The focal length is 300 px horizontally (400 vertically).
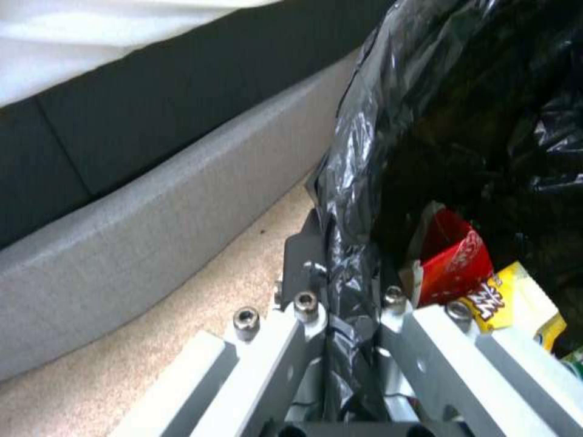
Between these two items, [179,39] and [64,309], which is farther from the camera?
[64,309]

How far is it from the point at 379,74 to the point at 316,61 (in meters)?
0.487

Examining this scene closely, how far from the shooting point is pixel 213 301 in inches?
22.27

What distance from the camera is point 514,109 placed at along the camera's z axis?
0.181 meters

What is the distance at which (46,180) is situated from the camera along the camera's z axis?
0.393 metres

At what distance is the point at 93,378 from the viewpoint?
0.524 metres

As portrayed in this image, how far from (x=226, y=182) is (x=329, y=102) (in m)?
0.260

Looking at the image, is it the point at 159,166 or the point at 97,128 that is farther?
the point at 159,166

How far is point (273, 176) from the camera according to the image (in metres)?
0.616

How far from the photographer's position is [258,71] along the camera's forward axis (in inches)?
19.50

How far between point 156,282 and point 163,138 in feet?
0.692

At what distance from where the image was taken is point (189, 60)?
1.384 ft

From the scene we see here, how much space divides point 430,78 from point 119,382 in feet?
1.937

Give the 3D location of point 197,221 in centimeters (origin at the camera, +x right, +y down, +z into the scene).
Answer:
(-16.4, 0.1, 53.7)

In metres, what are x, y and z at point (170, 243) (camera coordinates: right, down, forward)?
(-0.206, 0.029, 0.522)

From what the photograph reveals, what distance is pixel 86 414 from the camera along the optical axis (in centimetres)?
49.3

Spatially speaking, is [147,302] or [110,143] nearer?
[110,143]

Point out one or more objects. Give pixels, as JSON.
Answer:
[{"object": "red packet", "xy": [455, 264]}, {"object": "liner", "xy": [347, 286]}]
